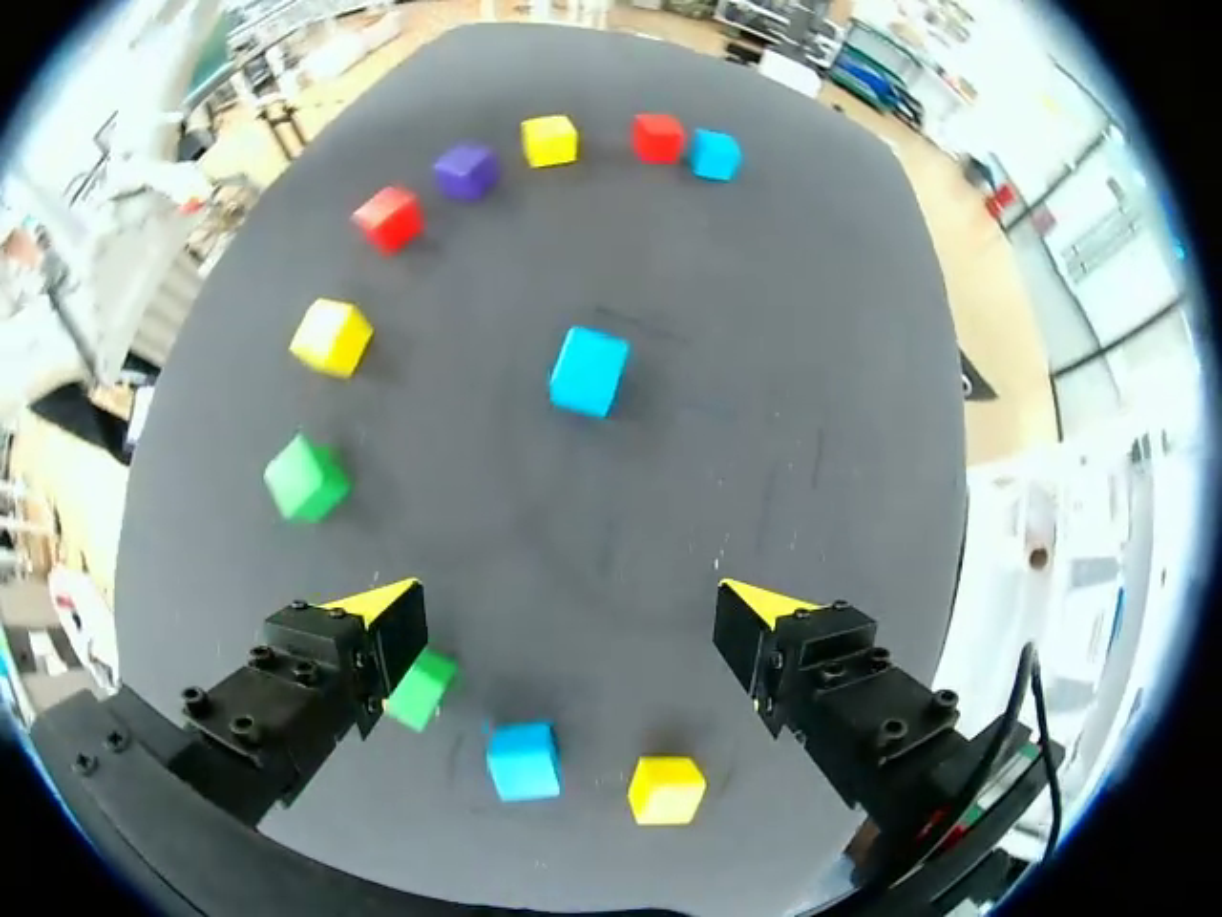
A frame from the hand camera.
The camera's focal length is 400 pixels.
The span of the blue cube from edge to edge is 3.1 cm.
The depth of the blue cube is 18.5 cm.
